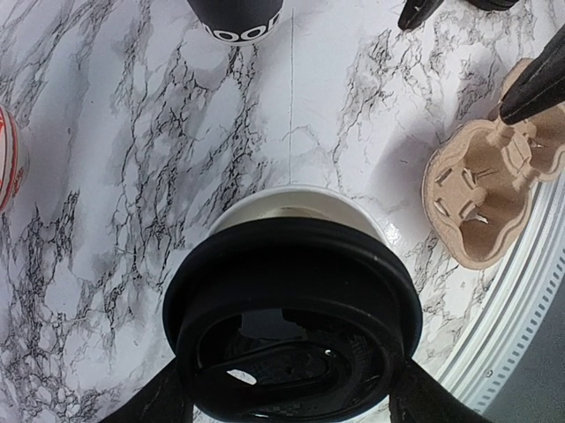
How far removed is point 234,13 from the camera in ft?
0.512

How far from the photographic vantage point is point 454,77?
22.6 centimetres

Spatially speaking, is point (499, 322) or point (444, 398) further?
point (499, 322)

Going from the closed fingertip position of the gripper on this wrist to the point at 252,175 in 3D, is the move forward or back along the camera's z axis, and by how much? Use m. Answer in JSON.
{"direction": "forward", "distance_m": 0.130}

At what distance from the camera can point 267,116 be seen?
22.0 cm

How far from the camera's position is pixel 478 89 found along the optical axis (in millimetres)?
228

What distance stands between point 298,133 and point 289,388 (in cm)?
18.2

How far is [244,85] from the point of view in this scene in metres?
0.217

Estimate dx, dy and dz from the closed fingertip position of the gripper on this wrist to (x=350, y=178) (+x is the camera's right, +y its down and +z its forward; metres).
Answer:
(0.047, -0.084, 0.135)

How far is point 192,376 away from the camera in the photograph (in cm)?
8.1

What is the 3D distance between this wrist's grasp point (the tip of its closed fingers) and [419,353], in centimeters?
21.3

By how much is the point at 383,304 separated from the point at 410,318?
0.75 inches

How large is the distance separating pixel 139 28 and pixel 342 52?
0.588 feet

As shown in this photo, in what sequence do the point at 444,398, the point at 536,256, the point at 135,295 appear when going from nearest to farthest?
1. the point at 444,398
2. the point at 135,295
3. the point at 536,256

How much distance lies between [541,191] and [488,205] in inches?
3.99

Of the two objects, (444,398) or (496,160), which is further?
(496,160)

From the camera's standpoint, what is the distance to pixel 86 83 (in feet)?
0.677

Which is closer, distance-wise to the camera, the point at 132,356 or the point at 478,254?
the point at 478,254

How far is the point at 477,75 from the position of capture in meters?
0.227

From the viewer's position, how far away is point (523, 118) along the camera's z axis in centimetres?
6.5

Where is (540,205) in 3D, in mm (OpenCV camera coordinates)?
(278, -13, 246)

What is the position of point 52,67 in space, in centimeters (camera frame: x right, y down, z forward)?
(-22.9, -14.6, 20.1)

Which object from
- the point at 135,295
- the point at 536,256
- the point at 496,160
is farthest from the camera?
the point at 536,256

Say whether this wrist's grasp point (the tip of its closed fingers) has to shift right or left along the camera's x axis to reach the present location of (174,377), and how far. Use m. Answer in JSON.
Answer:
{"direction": "left", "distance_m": 0.035}

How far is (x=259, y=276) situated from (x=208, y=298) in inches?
0.59

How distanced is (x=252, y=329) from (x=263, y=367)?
0.017m

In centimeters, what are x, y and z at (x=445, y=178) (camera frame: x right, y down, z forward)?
(13.4, -3.3, 22.9)
